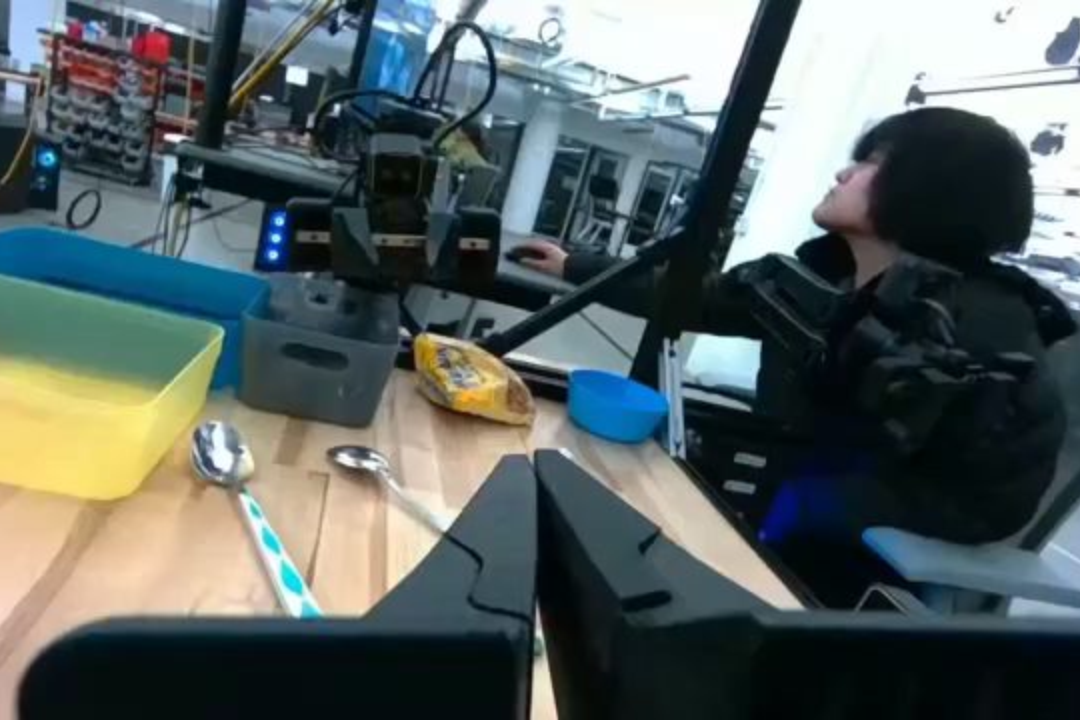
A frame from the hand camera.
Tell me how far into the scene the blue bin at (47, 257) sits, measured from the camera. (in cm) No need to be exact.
68 centimeters
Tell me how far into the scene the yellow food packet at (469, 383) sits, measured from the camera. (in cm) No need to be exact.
66 centimeters
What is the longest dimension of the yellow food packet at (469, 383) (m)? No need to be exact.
0.12 meters
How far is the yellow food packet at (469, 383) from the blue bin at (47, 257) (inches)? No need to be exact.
18 inches
